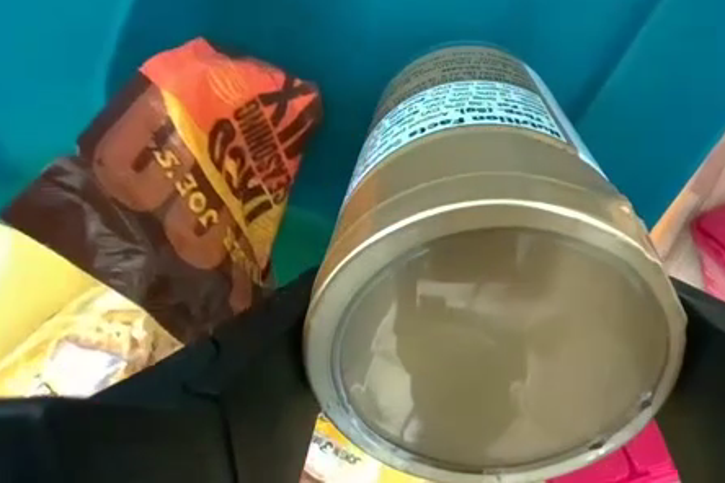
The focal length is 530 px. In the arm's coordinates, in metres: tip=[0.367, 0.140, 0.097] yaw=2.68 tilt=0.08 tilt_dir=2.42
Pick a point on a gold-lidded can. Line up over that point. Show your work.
Gold-lidded can: at (497, 320)
Where the gripper would land: (483, 287)
Offset right in the image ≈ -0.003 m
Offset up in the image ≈ 0.012 m, ignoring height (the point only appears below the landing spot because of the viewpoint)
Image right, in the arm's axes = (cos(yaw), sin(yaw)) = (cos(2.68), sin(2.68)) = (-0.895, 0.445)
Image up, in the arm's axes = (-sin(yaw), cos(yaw)) = (-0.445, -0.895)
Move = offset right * image right + offset up * image up = -0.003 * (-0.895, 0.445) + 0.012 * (-0.445, -0.895) = (-0.003, -0.012) m
New position = tip + move = (0.367, 0.140) + (-0.003, -0.012) = (0.364, 0.128) m
Distance to move = sqrt((-0.003)^2 + (-0.012)^2) = 0.012 m
Lined up to begin with (within 0.02 m)? 0.012 < 0.02, so yes
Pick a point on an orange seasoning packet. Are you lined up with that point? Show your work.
Orange seasoning packet: at (155, 206)
Where the gripper would land: (483, 287)
Offset right in the image ≈ -0.066 m
Offset up in the image ≈ 0.018 m
Image right, in the arm's axes = (cos(yaw), sin(yaw)) = (cos(2.68), sin(2.68)) = (-0.895, 0.445)
Image up, in the arm's axes = (-sin(yaw), cos(yaw)) = (-0.445, -0.895)
Move = offset right * image right + offset up * image up = -0.066 * (-0.895, 0.445) + 0.018 * (-0.445, -0.895) = (0.051, -0.045) m
New position = tip + move = (0.367, 0.140) + (0.051, -0.045) = (0.418, 0.095) m
Distance to move = sqrt(0.051^2 + (-0.045)^2) = 0.068 m
Lined up (within 0.02 m)? 0.068 >= 0.02, so no
